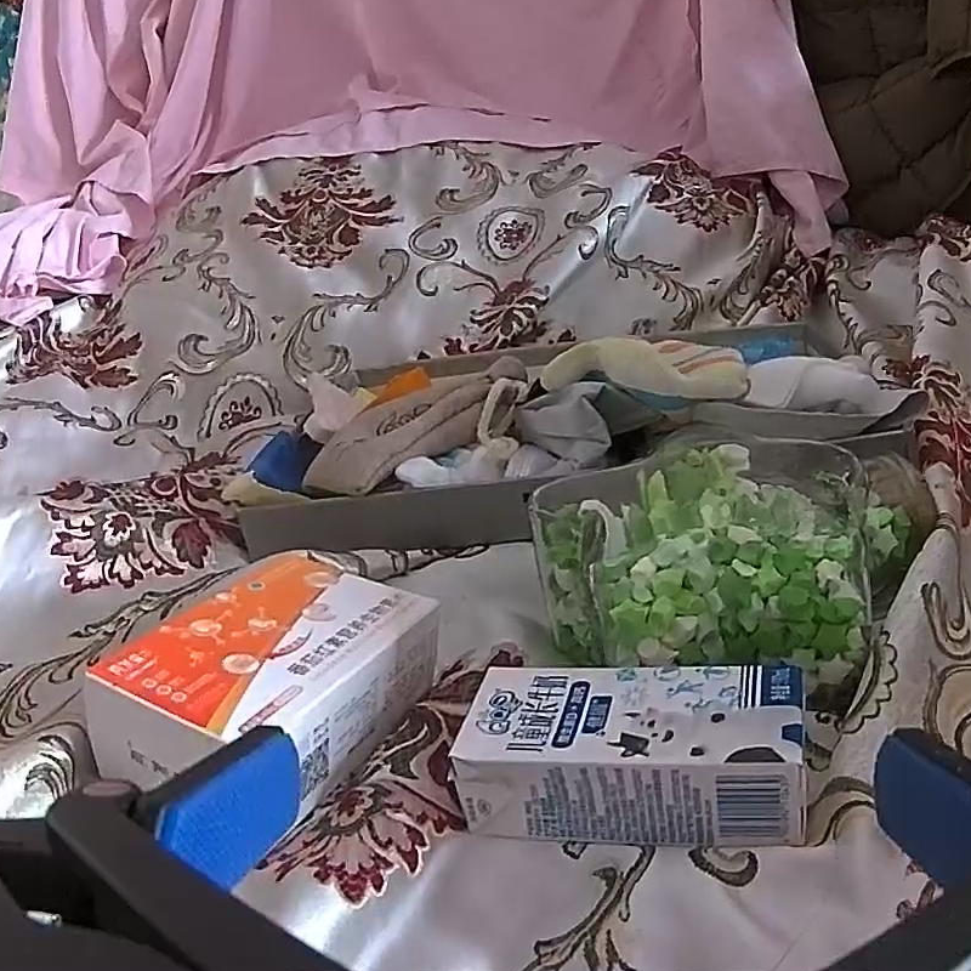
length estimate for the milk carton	0.110 m
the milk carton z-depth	0.269 m
